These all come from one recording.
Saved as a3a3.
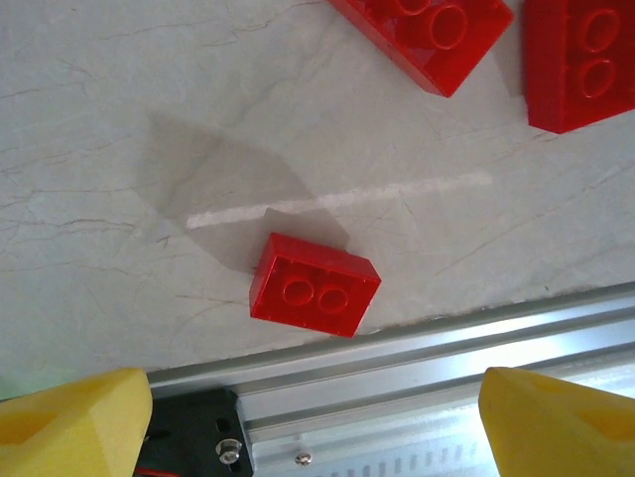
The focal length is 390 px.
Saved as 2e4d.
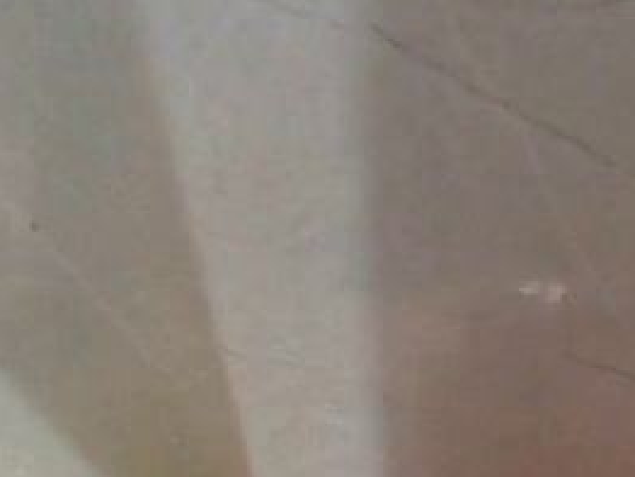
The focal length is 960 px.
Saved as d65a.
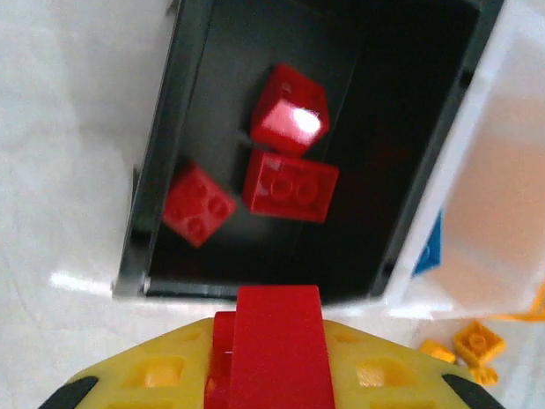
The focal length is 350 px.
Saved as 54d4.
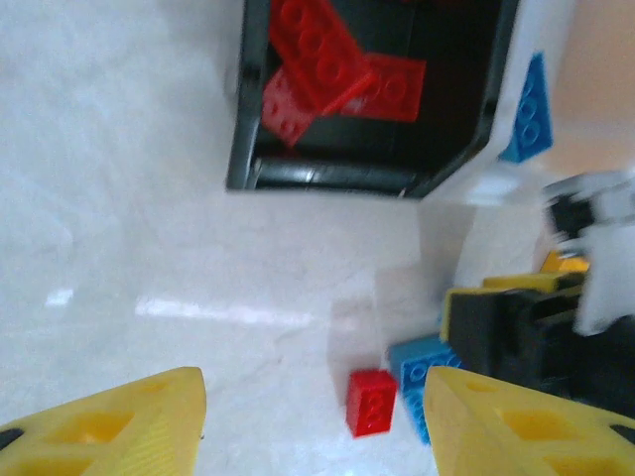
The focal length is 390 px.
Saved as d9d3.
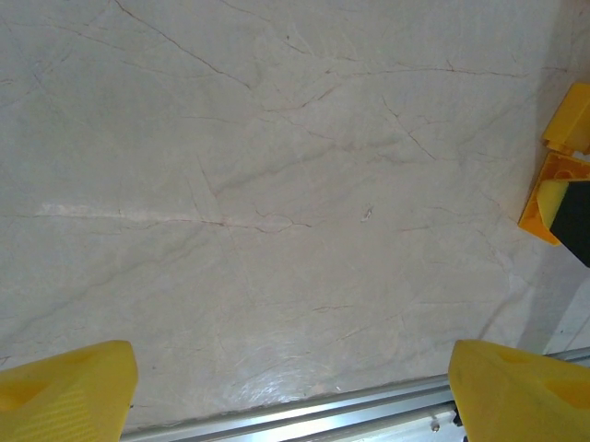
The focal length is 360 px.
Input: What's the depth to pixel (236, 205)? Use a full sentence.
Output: The depth at pixel (236, 205) is 181 mm.
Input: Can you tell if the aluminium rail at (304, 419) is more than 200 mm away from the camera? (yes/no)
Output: yes
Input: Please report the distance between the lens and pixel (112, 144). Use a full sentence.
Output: By my estimate, pixel (112, 144) is 145 mm from the camera.
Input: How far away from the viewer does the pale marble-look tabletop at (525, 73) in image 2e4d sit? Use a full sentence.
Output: Along the camera's viewing axis, the pale marble-look tabletop at (525, 73) in image 2e4d is 58 mm out.
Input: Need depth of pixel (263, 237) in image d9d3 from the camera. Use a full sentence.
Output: Pixel (263, 237) in image d9d3 appears at a camera distance of 196 mm.
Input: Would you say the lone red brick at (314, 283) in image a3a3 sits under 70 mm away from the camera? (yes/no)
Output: no
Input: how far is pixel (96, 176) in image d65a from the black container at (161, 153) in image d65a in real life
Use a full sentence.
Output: The estimated distance from pixel (96, 176) in image d65a to the black container at (161, 153) in image d65a is 90 mm.
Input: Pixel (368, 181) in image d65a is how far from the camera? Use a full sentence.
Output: The distance from the camera to pixel (368, 181) in image d65a is 180 mm.
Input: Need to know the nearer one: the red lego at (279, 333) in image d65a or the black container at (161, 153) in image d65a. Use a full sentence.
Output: Of the red lego at (279, 333) in image d65a and the black container at (161, 153) in image d65a, the one in front from the camera's view is the red lego.
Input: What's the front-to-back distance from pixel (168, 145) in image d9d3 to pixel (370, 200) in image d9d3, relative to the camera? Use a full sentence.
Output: Subtracting the depth of pixel (168, 145) in image d9d3 from that of pixel (370, 200) in image d9d3 gives 60 mm.
